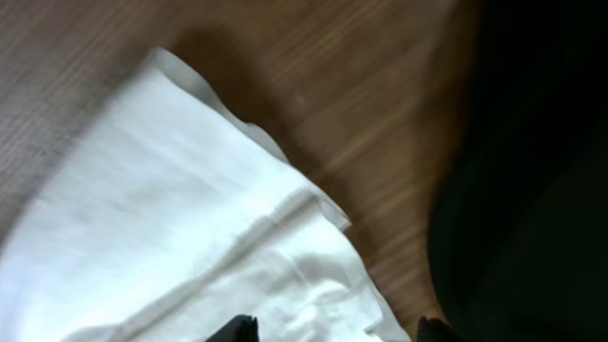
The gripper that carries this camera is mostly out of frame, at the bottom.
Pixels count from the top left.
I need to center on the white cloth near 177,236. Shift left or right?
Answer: left
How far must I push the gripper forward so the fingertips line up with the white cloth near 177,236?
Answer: 2.7 in
